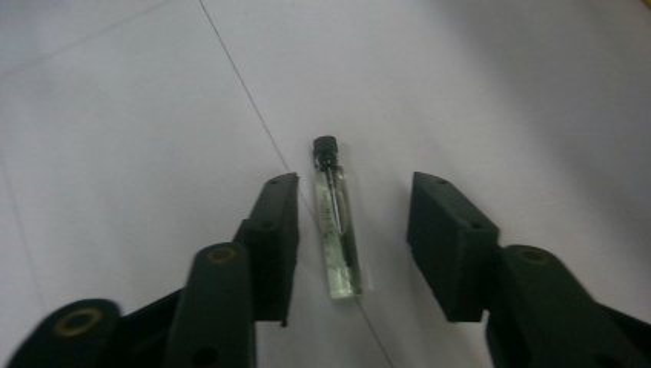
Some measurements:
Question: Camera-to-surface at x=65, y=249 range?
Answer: 11.4 cm

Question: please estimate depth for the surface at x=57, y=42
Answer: 13.4 cm

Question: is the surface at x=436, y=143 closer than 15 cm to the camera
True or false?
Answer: true

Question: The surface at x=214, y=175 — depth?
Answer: 11.8 cm

